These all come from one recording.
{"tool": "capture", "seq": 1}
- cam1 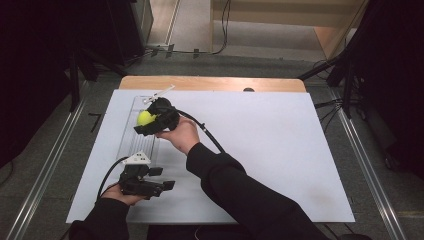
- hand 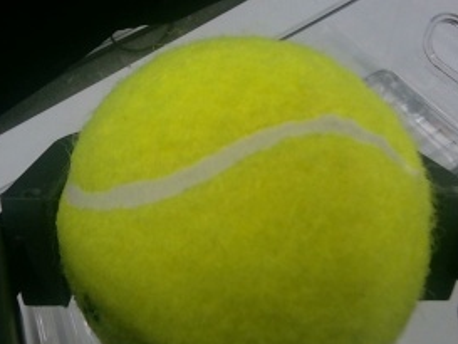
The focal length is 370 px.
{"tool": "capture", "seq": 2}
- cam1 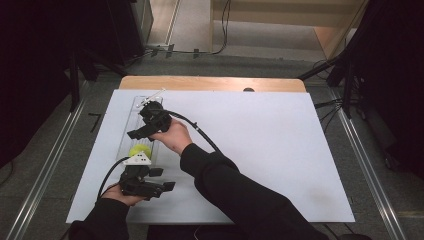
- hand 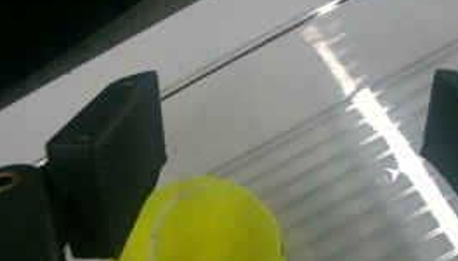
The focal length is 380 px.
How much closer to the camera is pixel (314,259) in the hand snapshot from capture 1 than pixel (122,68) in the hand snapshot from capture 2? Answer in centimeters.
21.3 cm
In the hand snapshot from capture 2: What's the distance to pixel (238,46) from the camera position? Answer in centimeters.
approx. 24.2 cm
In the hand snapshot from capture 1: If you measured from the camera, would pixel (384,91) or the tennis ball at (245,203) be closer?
the tennis ball at (245,203)
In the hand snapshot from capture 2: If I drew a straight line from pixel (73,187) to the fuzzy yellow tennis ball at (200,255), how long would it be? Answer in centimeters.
approx. 7.4 cm
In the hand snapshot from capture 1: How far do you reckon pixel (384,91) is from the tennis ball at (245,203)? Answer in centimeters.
approx. 22.4 cm
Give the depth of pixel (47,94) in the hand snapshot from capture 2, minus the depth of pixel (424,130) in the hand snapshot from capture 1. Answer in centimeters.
5.3 cm
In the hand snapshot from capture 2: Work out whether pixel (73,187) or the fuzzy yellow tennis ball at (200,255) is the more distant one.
the fuzzy yellow tennis ball at (200,255)
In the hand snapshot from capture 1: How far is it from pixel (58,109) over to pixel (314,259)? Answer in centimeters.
approx. 28.4 cm
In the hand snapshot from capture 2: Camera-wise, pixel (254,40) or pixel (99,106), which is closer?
pixel (99,106)
